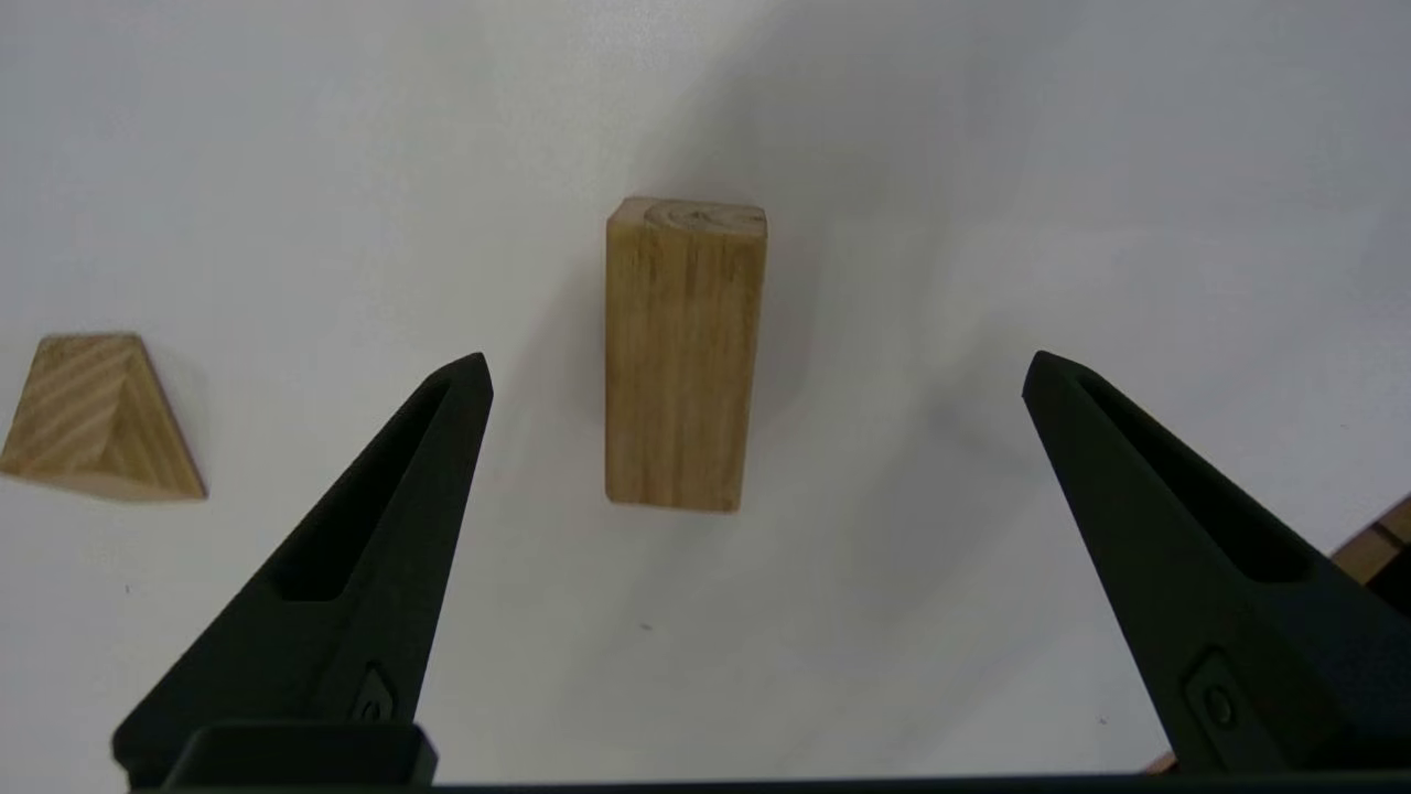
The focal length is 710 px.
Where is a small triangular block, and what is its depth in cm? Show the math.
Position in the image: (95, 442)
Opposite edges: (103, 334), (103, 496)
Span in the image = 496 − 334 = 162 px
Actual span ≈ 4.0 cm
Distance from the camera = focal length × actual span / span in the image = 710 × 4.0 / 162 = 17.5 cm
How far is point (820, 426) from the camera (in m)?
0.176
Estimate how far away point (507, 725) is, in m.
0.226
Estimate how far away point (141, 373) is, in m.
0.171
